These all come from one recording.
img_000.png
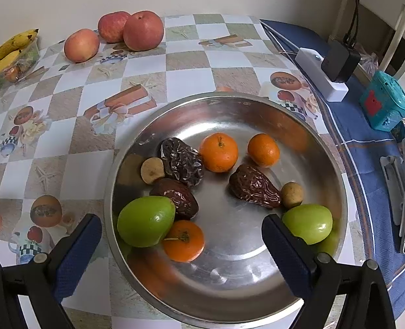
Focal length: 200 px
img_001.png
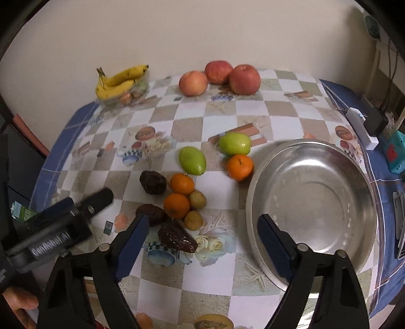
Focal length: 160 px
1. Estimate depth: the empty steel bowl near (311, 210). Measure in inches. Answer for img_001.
7.5 inches.
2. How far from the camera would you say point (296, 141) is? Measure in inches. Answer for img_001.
8.4 inches from the camera.
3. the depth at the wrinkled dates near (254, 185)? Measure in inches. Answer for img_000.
7.1 inches.
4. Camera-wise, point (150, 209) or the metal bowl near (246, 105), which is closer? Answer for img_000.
Going with point (150, 209).
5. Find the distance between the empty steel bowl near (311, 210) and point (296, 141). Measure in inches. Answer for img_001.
Straight line: 4.4 inches.
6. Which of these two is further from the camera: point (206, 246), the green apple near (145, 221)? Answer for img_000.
Point (206, 246) is the farther one.
